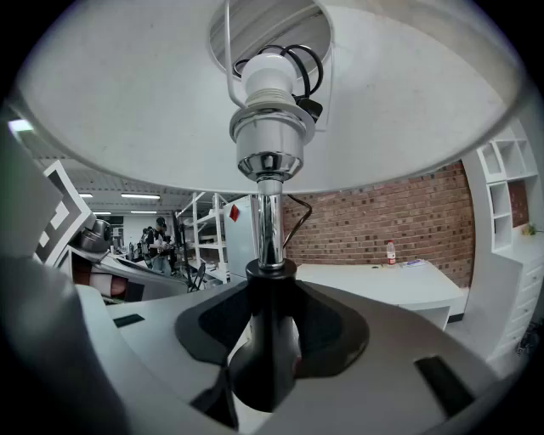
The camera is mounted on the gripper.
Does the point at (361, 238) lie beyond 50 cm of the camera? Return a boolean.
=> True
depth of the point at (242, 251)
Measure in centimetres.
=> The camera is separated from the point at (242, 251) by 128.9 cm.
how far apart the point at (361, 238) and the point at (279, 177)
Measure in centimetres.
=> The point at (279, 177) lies at a distance from the point at (361, 238) of about 135.5 cm.
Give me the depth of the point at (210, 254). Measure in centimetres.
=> Seen from the camera, the point at (210, 254) lies at a depth of 280.7 cm.
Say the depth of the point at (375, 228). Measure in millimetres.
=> The z-distance from the camera to the point at (375, 228) is 1025 mm.
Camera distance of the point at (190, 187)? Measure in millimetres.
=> The camera sees the point at (190, 187) at a depth of 120 mm.
